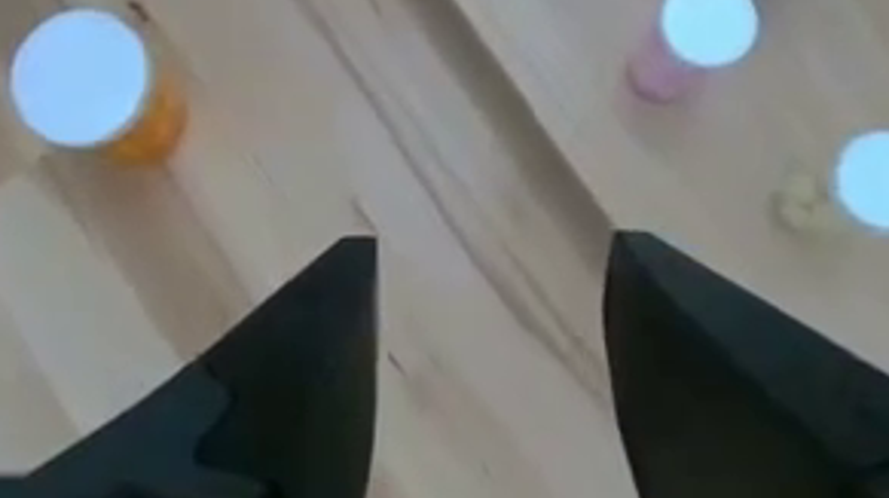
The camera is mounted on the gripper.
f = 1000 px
1. How much is the width of the small medicine bottle at (99,99)?
A. 4.2 centimeters
B. 1.7 centimeters
C. 2.6 centimeters
D. 6.6 centimeters
A.
